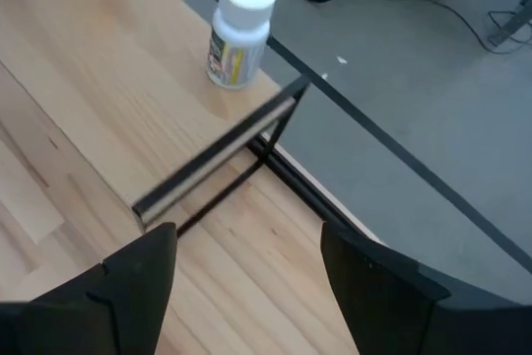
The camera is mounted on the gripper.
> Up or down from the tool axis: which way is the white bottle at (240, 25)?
It's up.
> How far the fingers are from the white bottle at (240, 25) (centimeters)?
19.9 cm in a straight line.
